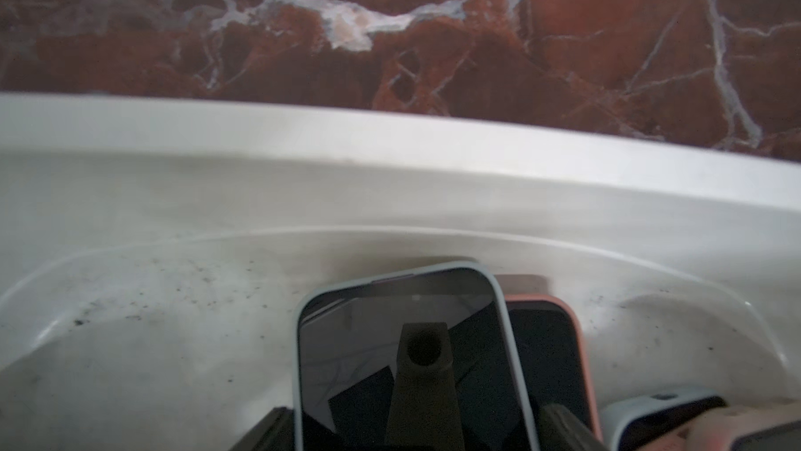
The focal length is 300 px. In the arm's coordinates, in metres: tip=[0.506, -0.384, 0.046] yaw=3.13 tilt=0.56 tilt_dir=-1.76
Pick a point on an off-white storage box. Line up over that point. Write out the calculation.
Off-white storage box: pixel (408, 141)
Spot straight below the gripper: (410, 390)
Gap right in the picture ≈ -0.007 m
Gap up in the picture ≈ 0.065 m
Picture right, in the arm's axes = (cos(yaw), sin(yaw)) = (cos(3.13), sin(3.13)) = (-1.000, 0.012)
Picture up, in the arm's axes = (-sin(yaw), cos(yaw)) = (-0.012, -1.000)
Move = gap right * picture right + gap up * picture up = -0.007 * (-1.000, 0.012) + 0.065 * (-0.012, -1.000) = (0.006, -0.065) m
New position = tip + move = (0.506, -0.384) + (0.006, -0.065) = (0.512, -0.449) m
Length of the move = sqrt(0.006^2 + (-0.065)^2) = 0.065 m
Lined up before moving (within 0.02 m)? 0.065 >= 0.02, so no
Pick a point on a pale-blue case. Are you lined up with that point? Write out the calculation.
Pale-blue case: pixel (344, 358)
Spot straight below the gripper: (410, 390)
Gap right in the picture ≈ -0.023 m
Gap up in the picture ≈ 0.020 m
Picture right, in the arm's axes = (cos(yaw), sin(yaw)) = (cos(3.13), sin(3.13)) = (-1.000, 0.012)
Picture up, in the arm's axes = (-sin(yaw), cos(yaw)) = (-0.012, -1.000)
Move = gap right * picture right + gap up * picture up = -0.023 * (-1.000, 0.012) + 0.020 * (-0.012, -1.000) = (0.023, -0.020) m
New position = tip + move = (0.506, -0.384) + (0.023, -0.020) = (0.529, -0.404) m
Length of the move = sqrt(0.023^2 + (-0.020)^2) = 0.030 m
Lined up (within 0.02 m)? 0.030 >= 0.02, so no
